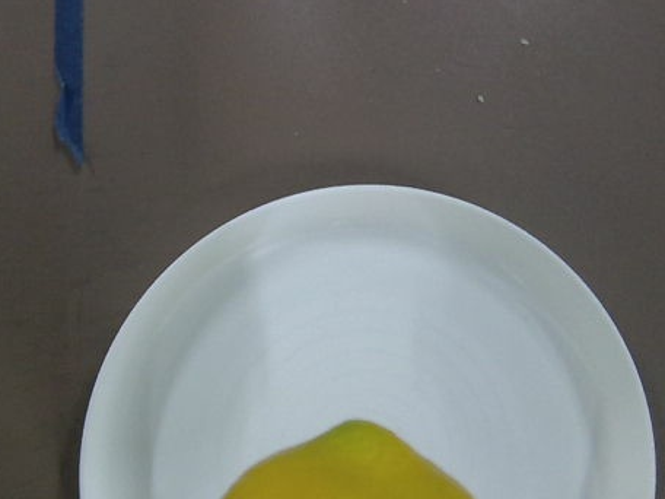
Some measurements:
* **more distant: the point at x=560, y=317 or the point at x=315, y=444:** point at x=560, y=317
* **spatial distance the plate seen at x=366, y=315 to the point at x=315, y=444 (inches):** 2.1
* **the plate seen at x=366, y=315 depth estimate (inches):** 9.2
* **sensor-to-point at x=131, y=6 distance (inches):** 9.2
* **distance from camera to the point at x=648, y=178 (inches):** 10.0
* **lens-to-point at x=314, y=235 distance (inches):** 9.0
* **estimated depth of the point at x=597, y=175 (inches):** 9.9
